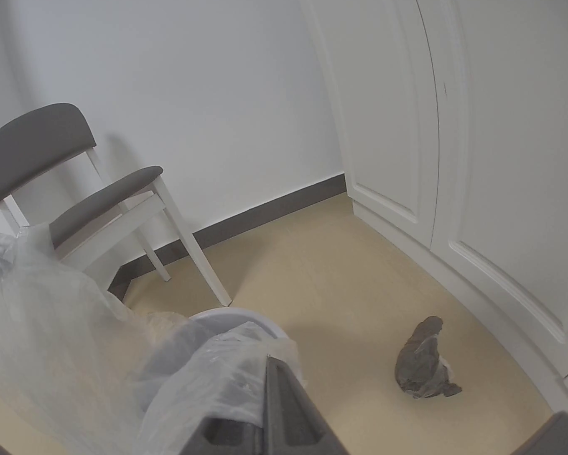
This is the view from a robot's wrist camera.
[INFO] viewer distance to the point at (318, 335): 46.4cm.
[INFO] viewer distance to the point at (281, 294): 60.5cm.
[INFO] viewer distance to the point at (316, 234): 81.6cm.
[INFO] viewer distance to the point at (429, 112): 33.7cm.
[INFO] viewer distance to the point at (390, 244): 65.8cm.
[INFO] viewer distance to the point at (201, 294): 68.9cm.
